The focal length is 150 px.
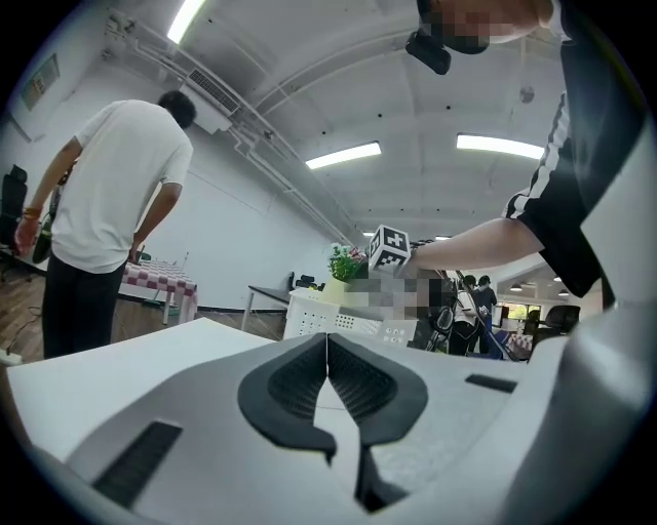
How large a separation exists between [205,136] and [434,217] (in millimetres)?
5978

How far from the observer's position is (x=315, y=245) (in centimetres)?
478.1

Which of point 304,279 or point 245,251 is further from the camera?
point 304,279

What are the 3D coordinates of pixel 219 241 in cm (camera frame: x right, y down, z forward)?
(-191.9, -31.5, 243.2)

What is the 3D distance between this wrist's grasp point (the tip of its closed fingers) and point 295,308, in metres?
0.15

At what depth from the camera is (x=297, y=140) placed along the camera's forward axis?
2.70 m

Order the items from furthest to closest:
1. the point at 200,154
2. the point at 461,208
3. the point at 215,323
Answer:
the point at 461,208
the point at 200,154
the point at 215,323

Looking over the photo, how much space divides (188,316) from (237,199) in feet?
7.82

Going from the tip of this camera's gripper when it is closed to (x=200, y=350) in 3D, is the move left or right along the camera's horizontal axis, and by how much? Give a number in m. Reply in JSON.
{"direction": "left", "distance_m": 0.332}

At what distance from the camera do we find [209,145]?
1885mm

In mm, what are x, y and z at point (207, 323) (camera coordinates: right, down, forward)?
(-431, 234, 456)

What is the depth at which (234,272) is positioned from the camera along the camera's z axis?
9.065 ft

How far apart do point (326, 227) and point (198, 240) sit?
3.44 m

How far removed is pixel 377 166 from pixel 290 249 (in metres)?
2.87

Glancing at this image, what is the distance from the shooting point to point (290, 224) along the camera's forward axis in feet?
12.52

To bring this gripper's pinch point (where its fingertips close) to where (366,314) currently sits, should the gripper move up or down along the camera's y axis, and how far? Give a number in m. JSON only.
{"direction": "down", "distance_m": 0.038}

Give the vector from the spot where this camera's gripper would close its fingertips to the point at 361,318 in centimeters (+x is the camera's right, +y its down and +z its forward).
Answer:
(5.0, 4.5, 13.3)

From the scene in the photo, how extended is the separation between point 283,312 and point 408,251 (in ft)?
13.35

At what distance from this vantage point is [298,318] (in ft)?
0.80

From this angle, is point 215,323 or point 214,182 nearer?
point 215,323

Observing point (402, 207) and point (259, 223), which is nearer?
point (259, 223)

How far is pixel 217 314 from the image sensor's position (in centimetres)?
241.9

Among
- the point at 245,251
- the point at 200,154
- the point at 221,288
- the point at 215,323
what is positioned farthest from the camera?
the point at 245,251

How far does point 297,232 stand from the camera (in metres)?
4.07

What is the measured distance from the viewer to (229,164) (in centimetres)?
228.8

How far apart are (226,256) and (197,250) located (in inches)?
21.28

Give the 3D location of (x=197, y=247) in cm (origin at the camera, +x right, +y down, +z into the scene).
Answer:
(-213.4, -19.0, 212.3)
